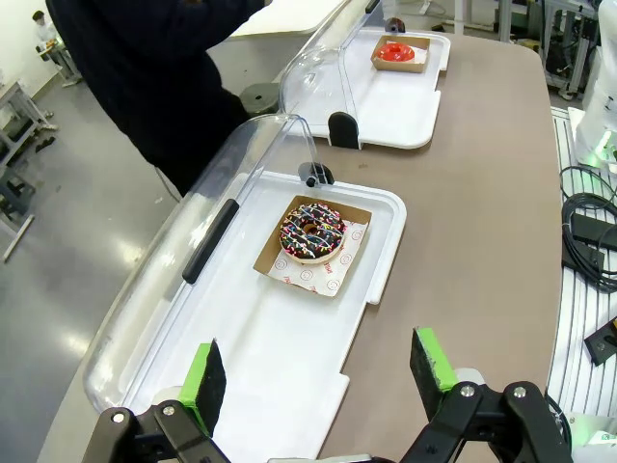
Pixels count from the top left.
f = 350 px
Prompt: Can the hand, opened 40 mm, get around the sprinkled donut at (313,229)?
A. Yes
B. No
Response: B

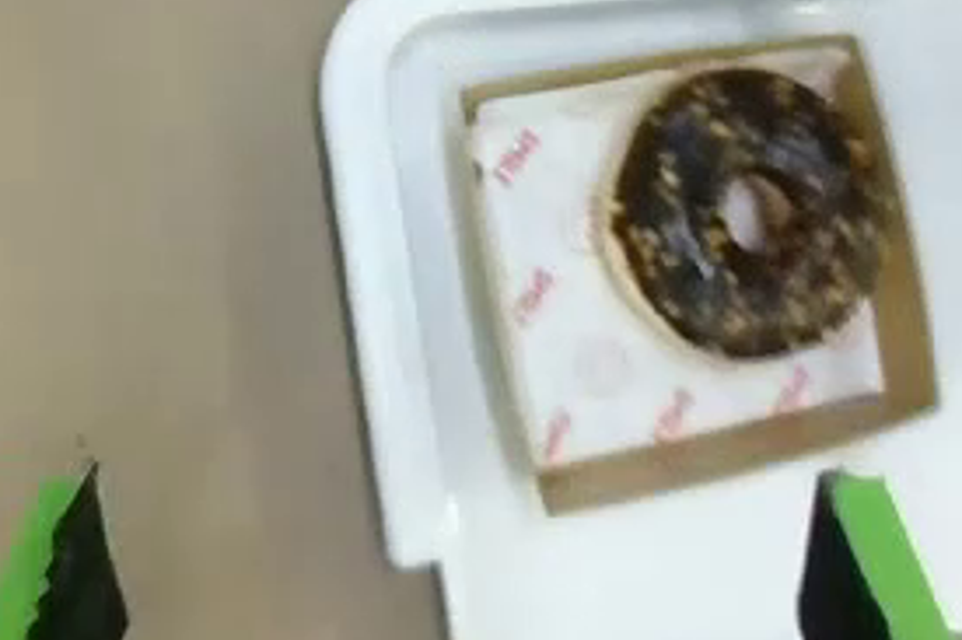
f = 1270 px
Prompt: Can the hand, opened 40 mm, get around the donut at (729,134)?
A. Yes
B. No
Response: B

